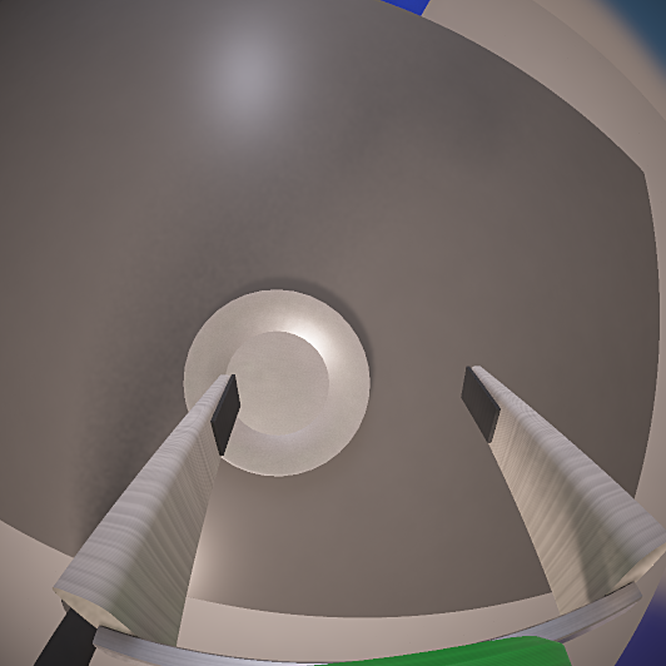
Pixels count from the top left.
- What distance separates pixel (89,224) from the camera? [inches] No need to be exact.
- Approx. 13 inches.
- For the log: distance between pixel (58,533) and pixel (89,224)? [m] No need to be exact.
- Approx. 0.38 meters.
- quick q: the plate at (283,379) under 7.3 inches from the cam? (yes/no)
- No.
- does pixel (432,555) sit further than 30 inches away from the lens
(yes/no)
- No.
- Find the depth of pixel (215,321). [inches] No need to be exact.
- Approx. 13 inches.
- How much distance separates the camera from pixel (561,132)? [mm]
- Approx. 526 millimeters.
